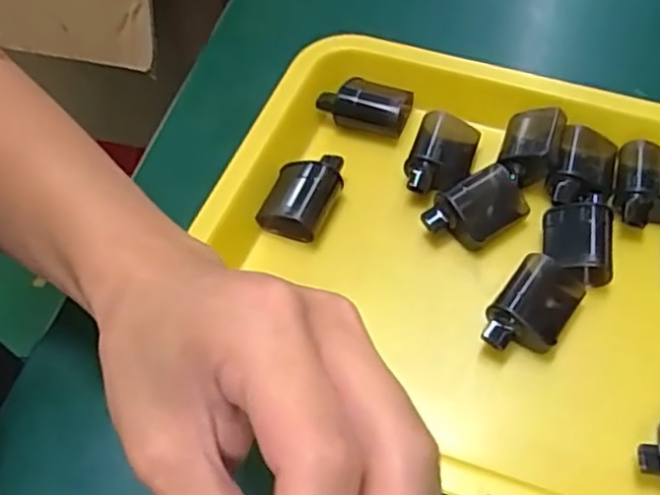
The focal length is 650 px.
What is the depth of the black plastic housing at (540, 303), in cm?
34.6
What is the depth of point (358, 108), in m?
0.405
